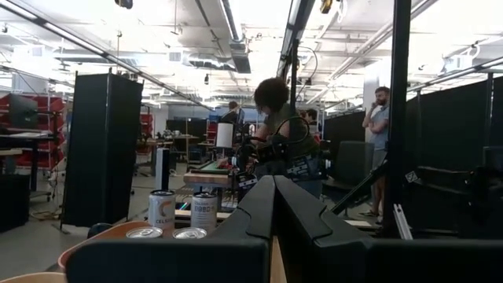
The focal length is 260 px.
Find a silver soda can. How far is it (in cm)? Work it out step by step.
Pixel: (161, 197)
Endpoints: (149, 212), (175, 214)
Size in the image = sqrt((175 - 149)**2 + (214 - 212)**2) = 26 px
Physical size ~ 5.4 cm
Depth = focal length * physical size / size in the image = 260 * 5.4 / 26 = 54.0 cm
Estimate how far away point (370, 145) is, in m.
3.150
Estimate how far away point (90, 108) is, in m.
2.831
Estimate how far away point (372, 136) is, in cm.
335.7
